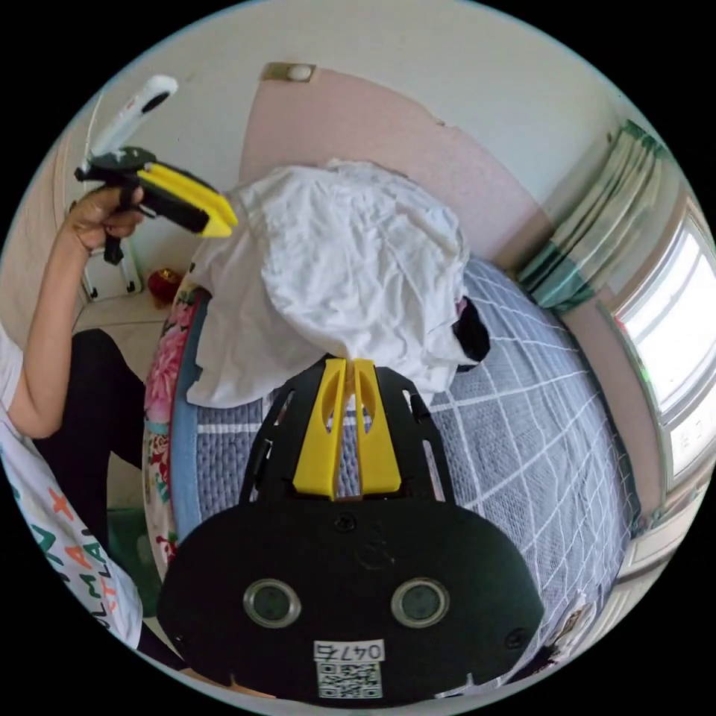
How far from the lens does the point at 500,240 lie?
1.135m

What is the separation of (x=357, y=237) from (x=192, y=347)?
1.052 ft

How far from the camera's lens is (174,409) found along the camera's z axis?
21.9 cm

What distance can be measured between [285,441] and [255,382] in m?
0.216

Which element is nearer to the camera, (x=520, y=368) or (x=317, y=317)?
(x=317, y=317)

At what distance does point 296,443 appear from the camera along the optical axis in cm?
7.1

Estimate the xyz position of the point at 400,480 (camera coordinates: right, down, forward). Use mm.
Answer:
(13, 38, 60)

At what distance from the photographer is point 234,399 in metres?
0.245

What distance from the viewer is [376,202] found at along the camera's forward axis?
38.2 cm

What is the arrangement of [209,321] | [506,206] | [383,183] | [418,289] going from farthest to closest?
1. [506,206]
2. [383,183]
3. [418,289]
4. [209,321]

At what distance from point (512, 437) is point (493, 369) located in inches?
7.60

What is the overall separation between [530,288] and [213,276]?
6.038 ft

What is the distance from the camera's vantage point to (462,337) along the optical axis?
44.9 cm

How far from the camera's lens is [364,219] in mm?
340

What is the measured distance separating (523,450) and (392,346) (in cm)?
44.4

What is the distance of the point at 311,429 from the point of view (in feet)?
0.249

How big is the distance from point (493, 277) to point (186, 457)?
1461 millimetres

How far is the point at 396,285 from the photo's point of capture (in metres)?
0.343

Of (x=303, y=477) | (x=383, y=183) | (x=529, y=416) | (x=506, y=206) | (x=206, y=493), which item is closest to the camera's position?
(x=303, y=477)

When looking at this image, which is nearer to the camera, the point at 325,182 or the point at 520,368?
the point at 325,182

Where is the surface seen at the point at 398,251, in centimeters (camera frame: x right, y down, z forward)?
(7.1, -20.3, 35.3)

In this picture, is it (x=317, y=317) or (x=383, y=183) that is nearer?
(x=317, y=317)

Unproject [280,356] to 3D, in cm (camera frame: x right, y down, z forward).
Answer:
(-10.7, -0.8, 27.1)
